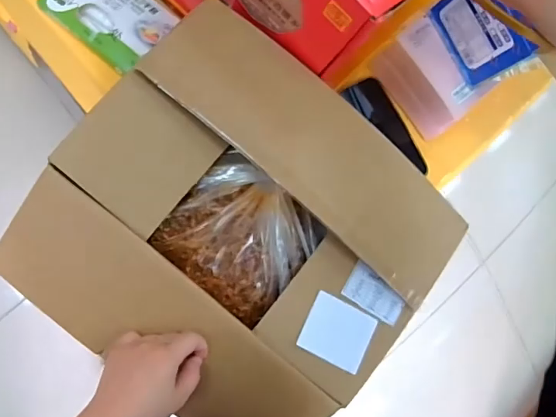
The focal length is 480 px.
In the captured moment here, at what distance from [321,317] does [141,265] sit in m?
0.185

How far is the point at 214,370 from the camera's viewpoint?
0.443 metres

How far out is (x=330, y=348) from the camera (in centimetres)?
46.5

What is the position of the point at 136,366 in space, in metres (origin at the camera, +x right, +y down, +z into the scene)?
(-0.118, 0.132, 0.374)

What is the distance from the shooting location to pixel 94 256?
1.377ft

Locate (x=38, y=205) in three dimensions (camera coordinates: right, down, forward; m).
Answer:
(-0.223, -0.009, 0.413)

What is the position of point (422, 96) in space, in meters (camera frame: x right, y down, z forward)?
(0.204, -0.161, 0.641)

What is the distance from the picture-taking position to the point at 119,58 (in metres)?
0.573

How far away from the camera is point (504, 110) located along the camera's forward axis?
0.799 meters

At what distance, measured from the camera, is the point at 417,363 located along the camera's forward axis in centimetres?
138.9

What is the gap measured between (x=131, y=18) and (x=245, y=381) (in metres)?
0.476

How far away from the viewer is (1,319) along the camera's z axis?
1.074 meters

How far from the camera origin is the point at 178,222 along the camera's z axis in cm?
48.1

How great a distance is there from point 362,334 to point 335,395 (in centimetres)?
6.8

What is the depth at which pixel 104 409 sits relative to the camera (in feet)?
1.161
